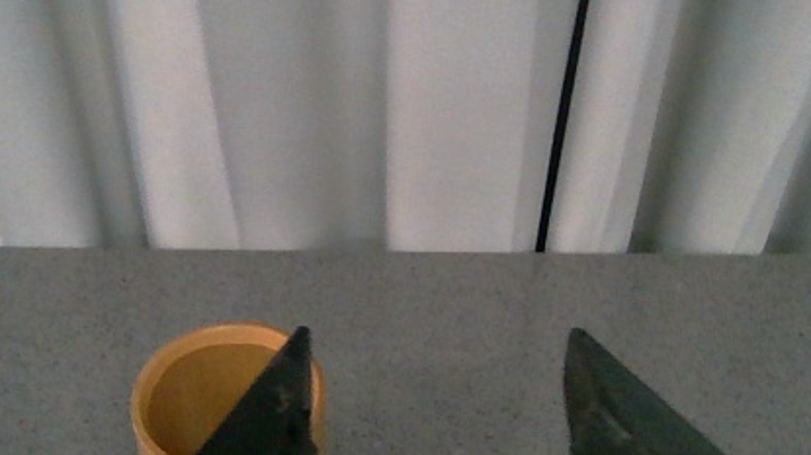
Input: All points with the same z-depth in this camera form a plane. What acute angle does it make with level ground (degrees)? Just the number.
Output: 55
